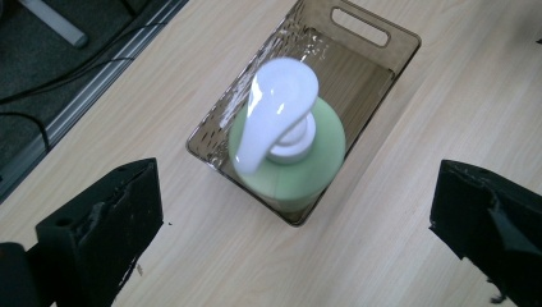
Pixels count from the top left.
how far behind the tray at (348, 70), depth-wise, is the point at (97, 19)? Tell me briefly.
821 millimetres more distance.

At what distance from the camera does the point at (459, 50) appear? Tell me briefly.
Looks like 397 millimetres.

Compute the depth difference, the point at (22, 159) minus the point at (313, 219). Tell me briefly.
Roughly 731 millimetres farther from the camera.

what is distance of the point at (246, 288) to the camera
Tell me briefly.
The depth is 337 millimetres.

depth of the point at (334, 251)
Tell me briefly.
341 millimetres, roughly.

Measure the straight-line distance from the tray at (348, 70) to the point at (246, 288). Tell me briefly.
Estimated: 323 millimetres.

